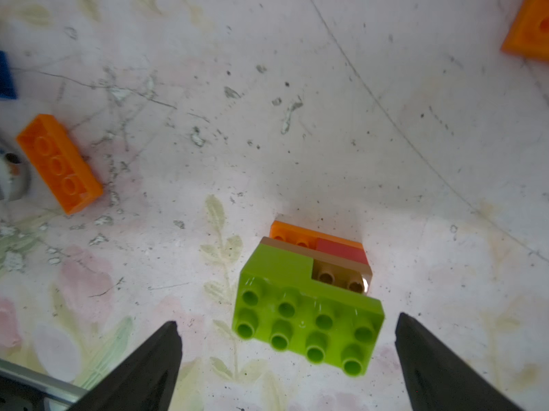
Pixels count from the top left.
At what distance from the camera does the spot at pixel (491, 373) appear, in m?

0.158m

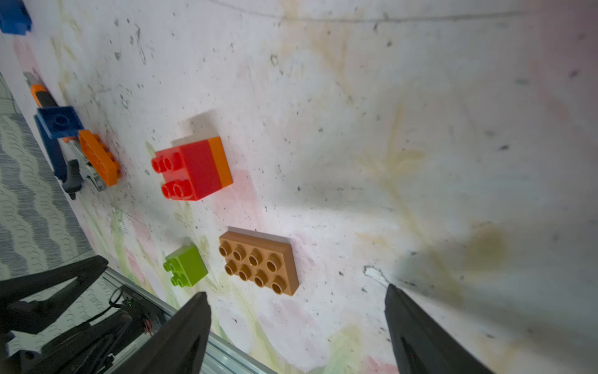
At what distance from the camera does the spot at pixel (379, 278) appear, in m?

0.109m

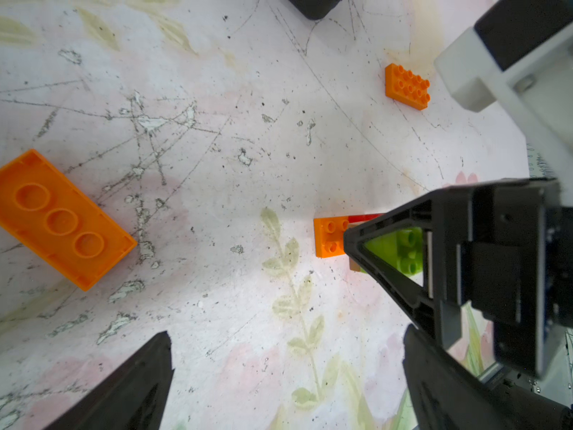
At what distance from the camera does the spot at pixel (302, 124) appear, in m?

0.210m

